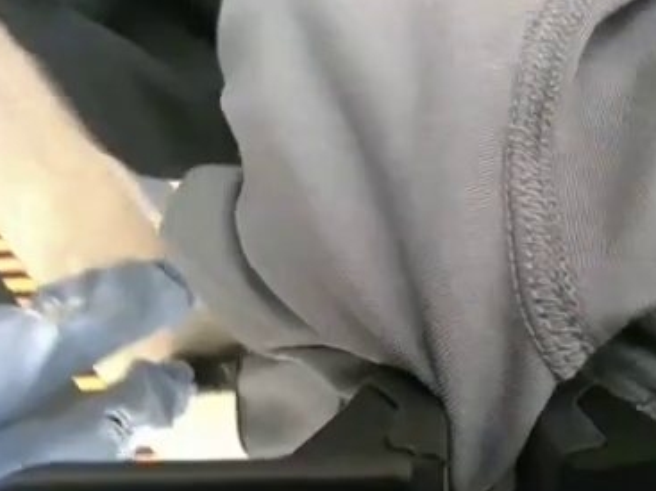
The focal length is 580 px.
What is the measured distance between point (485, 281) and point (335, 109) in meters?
0.037

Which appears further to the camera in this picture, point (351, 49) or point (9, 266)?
point (9, 266)

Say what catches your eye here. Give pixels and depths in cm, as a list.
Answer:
- dark grey cloth [474, 354]: 7.8 cm
- stitched hem [538, 193]: 7.9 cm

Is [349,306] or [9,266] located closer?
[349,306]

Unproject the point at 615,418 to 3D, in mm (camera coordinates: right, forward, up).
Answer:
(33, 62, -20)

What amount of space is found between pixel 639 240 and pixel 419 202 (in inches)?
1.30

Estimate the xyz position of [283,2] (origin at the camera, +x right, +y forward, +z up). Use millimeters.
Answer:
(-7, 100, 41)

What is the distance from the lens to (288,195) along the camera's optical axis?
0.094 metres

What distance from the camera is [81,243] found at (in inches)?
57.91

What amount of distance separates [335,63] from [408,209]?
0.028 meters

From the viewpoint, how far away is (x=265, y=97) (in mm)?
96

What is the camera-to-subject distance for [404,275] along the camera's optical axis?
8.6cm

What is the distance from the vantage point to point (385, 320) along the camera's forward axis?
0.085 metres

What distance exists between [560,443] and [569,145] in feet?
0.144

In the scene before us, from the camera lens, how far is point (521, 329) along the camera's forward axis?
0.256 ft

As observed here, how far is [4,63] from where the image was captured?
147.5 centimetres

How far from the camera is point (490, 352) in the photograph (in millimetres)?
78
